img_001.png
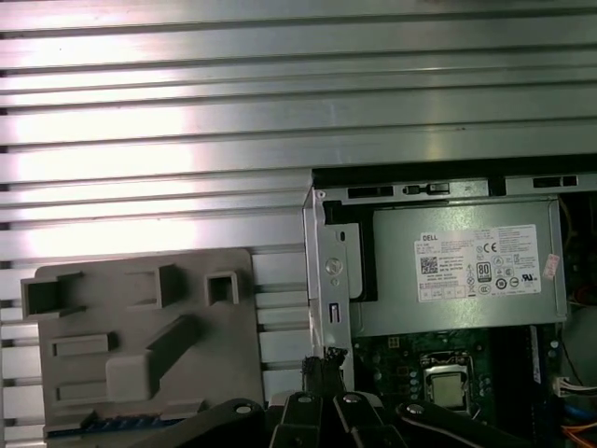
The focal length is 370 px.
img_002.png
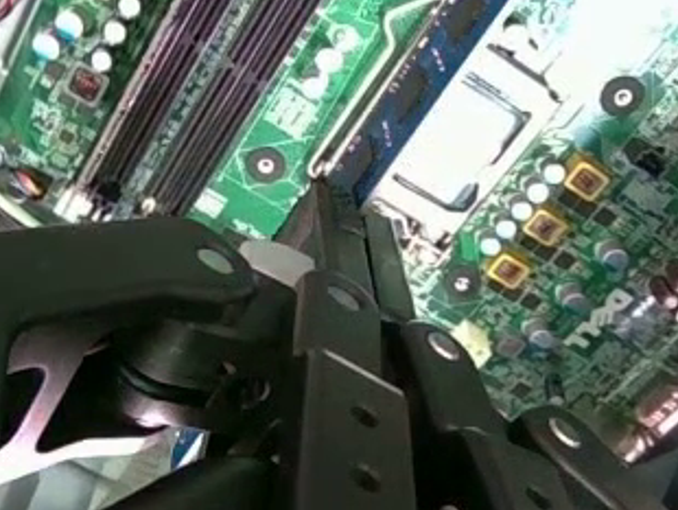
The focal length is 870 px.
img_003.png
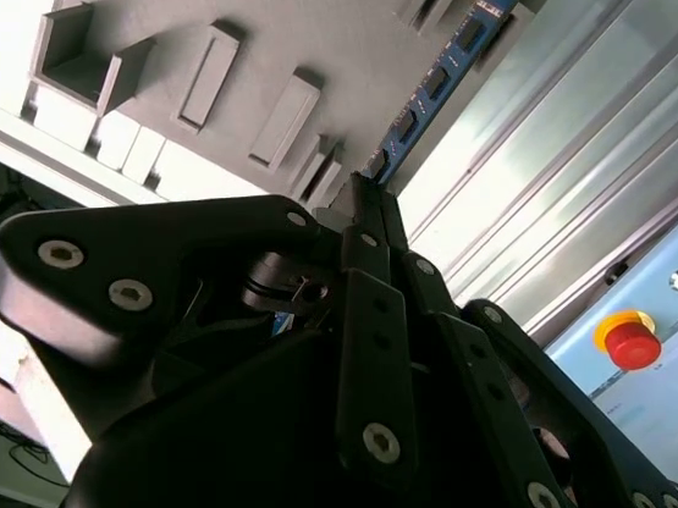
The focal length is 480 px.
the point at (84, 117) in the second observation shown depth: 259 millimetres
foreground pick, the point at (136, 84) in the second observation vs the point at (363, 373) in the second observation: the point at (363, 373) in the second observation
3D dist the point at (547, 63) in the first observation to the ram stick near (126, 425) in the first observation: 569 millimetres
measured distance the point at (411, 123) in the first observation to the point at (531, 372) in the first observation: 273 millimetres
